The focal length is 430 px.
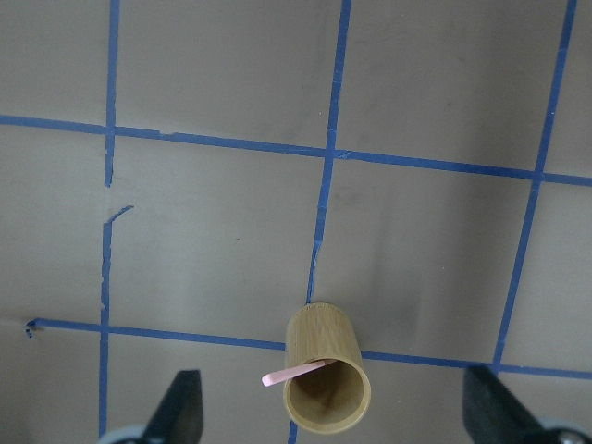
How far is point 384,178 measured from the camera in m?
0.485

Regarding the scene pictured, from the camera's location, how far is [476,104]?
468mm

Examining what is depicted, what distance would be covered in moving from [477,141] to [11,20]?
52.0 centimetres

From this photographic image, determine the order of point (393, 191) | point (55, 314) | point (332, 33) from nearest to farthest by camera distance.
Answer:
point (332, 33)
point (393, 191)
point (55, 314)

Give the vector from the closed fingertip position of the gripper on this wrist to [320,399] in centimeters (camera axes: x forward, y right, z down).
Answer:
(29.5, 1.2, 13.0)

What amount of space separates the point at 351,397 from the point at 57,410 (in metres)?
0.385

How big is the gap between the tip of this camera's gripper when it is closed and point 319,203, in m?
0.341

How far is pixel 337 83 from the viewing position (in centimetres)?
46.5

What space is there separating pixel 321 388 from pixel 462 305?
196 mm

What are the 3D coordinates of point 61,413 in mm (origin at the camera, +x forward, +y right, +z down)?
(548, -303, 246)

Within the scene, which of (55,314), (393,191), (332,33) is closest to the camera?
(332,33)

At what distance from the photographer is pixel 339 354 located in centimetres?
39.4

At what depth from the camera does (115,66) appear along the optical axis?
0.463 metres

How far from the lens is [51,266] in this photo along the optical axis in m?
0.509

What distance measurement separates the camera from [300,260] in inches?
19.89

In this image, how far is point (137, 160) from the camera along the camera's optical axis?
483mm

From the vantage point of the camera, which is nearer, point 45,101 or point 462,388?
point 45,101

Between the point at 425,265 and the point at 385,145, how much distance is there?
14.8cm

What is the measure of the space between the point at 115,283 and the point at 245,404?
0.221 meters

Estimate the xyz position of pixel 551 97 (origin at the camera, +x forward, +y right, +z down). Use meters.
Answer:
(0.467, 0.276, -0.136)

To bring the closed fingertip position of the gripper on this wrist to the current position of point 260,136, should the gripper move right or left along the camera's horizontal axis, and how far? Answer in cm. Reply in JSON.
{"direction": "left", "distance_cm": 5.3}

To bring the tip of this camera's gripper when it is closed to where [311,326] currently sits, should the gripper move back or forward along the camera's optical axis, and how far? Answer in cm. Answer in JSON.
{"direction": "forward", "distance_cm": 29.1}

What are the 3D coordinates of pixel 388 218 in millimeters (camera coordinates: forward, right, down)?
(495, 104, -4)

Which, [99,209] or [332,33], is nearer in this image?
[332,33]

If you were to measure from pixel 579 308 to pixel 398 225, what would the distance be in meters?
0.246

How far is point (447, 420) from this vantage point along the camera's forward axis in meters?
0.548

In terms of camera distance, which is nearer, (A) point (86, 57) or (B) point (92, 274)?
(A) point (86, 57)
